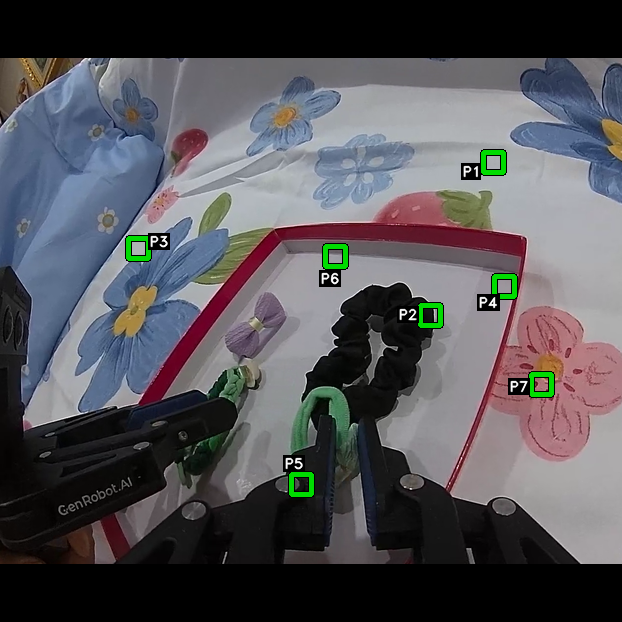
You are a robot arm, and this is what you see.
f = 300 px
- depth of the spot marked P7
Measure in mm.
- 112 mm
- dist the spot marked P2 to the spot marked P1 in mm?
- 170 mm
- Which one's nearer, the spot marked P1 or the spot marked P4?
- the spot marked P4
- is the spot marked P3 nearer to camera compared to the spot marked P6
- no
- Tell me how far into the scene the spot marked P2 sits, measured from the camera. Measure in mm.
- 150 mm
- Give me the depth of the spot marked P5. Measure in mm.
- 75 mm
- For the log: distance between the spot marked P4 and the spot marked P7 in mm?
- 64 mm
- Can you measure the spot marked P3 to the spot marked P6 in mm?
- 367 mm
